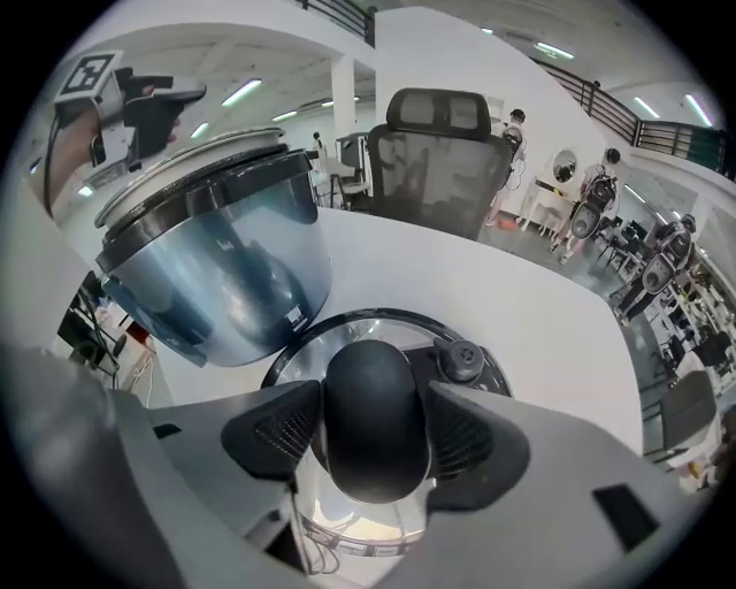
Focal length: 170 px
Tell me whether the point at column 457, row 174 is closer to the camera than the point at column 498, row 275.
no
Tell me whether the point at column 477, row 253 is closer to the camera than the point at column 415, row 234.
yes
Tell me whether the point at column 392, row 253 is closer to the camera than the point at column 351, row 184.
yes
